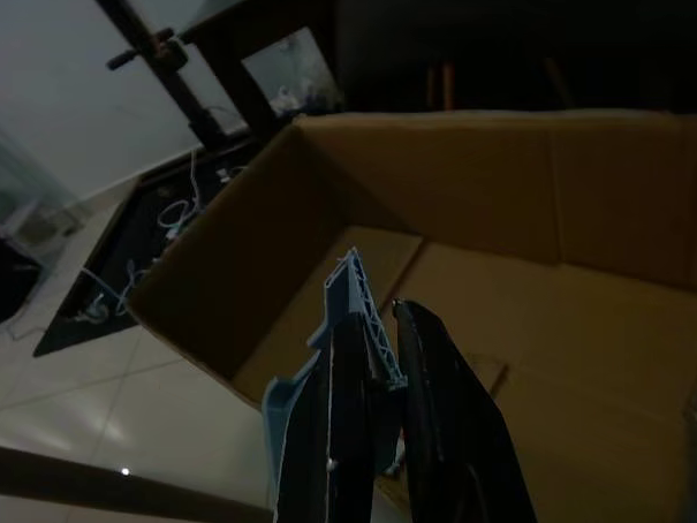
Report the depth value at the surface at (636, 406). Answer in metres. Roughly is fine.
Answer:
Its depth is about 0.38 metres.
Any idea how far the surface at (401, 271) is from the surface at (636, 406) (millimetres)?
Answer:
Estimated: 305 millimetres.
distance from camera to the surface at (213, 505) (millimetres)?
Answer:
Approximately 720 millimetres.
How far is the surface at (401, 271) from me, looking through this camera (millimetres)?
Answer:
The surface at (401, 271) sits about 617 millimetres away.
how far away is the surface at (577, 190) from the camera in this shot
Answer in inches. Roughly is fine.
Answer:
The camera is 17 inches from the surface at (577, 190).
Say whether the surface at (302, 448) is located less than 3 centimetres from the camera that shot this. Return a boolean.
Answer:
False
